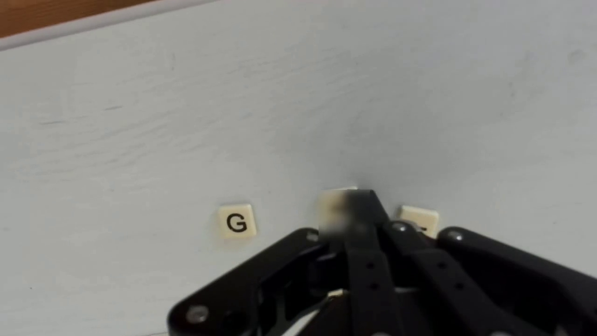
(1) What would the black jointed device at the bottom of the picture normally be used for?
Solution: Gripping and picking up objects
(2) Please report the distance between the lens and the tile at <332, 207>.
Solution: 0.177 m.
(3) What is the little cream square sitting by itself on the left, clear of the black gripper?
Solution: It is a letter tile marked with a G.
(4) Estimate depth: the spot at <453, 13>.
Solution: 0.139 m.
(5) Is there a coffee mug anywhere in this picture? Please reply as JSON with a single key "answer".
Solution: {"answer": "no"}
(6) Work out how far the spot at <485, 202> is from the camera's viewpoint.
Solution: 0.167 m.
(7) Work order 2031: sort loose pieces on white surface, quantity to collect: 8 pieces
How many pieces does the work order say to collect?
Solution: The work order says to collect 8 pieces.
